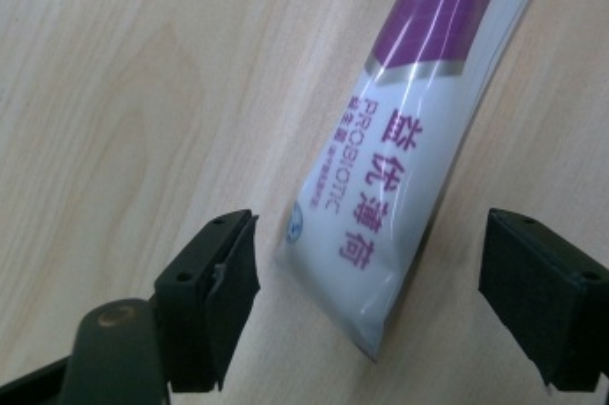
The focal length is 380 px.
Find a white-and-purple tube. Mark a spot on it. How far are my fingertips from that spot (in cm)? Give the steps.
Where the fingertips would meet: pixel (365, 236), depth ~ 11.4 cm
White-and-purple tube: pixel (375, 180), depth ~ 9.0 cm
Ahead = object depth - fingertip depth = 9.0 - 11.4 = -2.4 cm
Right of the fingertips ~ 0.0 cm
Down from the fingertips ~ -1.5 cm
Straight-line distance = sqrt(ahead**2 + right**2 + down**2) = sqrt((-2.4)**2 + 0.0**2 + (-1.5)**2) = 2.8 cm
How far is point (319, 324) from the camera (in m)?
0.13
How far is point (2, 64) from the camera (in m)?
0.14
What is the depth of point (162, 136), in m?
0.13
